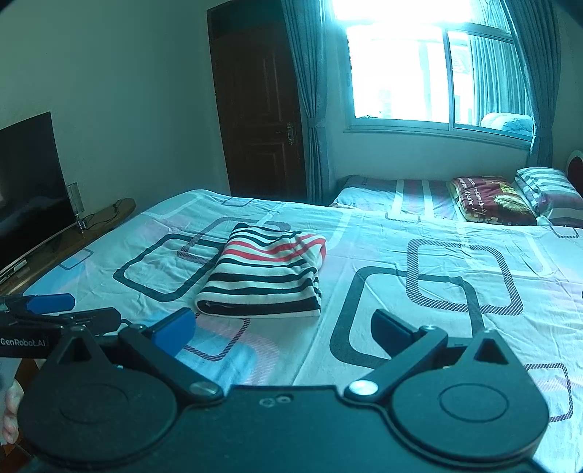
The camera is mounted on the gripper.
Check whether the distance from the camera to the low wooden cabinet at 73,240 exceeds 2.6 metres. True or false? -> false
Given 0.3 metres, is the surface at 247,231 nearer the camera than that? True or false? -> false
Not the pixel distance, the real one: how far is the dark door at 262,109 from the low wooden cabinet at 73,240? Round it. -> 1.8 metres
Camera distance of the dark door at 262,109? Round it. -> 2.2 metres
By what amount is the surface at 444,157 deeper than the surface at 247,464? Round it. -> 1.7 metres
